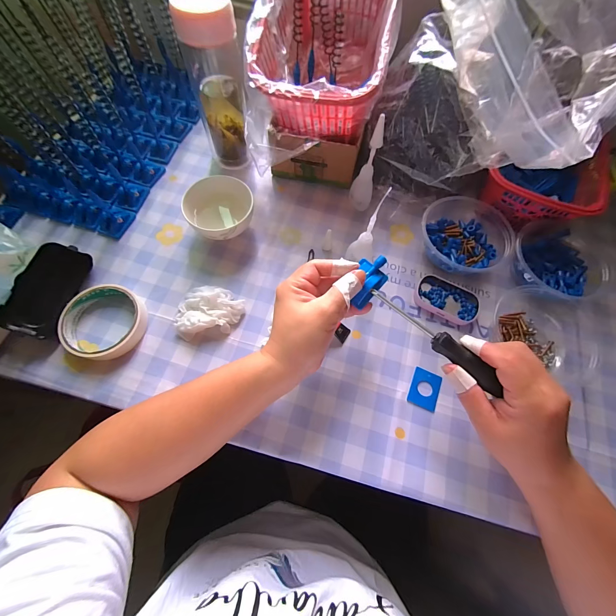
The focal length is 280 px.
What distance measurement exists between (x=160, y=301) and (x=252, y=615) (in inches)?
12.29

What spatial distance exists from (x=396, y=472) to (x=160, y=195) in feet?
1.558

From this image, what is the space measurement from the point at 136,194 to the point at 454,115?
0.427 metres

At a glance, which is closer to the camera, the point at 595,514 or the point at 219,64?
the point at 595,514

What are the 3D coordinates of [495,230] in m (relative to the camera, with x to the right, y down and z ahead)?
(0.266, -0.110, 0.400)

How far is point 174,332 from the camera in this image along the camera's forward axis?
0.337 metres

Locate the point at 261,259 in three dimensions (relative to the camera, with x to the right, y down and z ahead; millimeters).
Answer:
(-64, -66, 386)

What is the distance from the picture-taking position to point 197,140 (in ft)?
1.517

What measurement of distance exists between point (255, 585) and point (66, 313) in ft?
1.108

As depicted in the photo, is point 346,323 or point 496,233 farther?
point 496,233

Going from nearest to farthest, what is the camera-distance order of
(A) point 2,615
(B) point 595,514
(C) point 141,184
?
(A) point 2,615 → (B) point 595,514 → (C) point 141,184

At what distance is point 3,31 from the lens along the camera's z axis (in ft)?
1.095

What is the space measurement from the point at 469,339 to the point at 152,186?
46.4 centimetres

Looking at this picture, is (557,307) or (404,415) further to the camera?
(557,307)

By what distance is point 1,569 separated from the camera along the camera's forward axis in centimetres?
18.0

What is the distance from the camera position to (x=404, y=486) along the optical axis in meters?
0.288

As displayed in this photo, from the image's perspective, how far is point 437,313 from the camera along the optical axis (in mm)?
360

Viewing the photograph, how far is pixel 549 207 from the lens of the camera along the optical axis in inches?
13.98

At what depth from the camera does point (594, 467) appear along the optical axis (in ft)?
0.993

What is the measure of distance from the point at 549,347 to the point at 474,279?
118mm

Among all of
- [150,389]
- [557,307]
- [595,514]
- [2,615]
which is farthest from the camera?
[557,307]

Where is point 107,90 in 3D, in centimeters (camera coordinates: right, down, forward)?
(-30.3, -32.9, 42.7)

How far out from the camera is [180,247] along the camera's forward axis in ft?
1.263
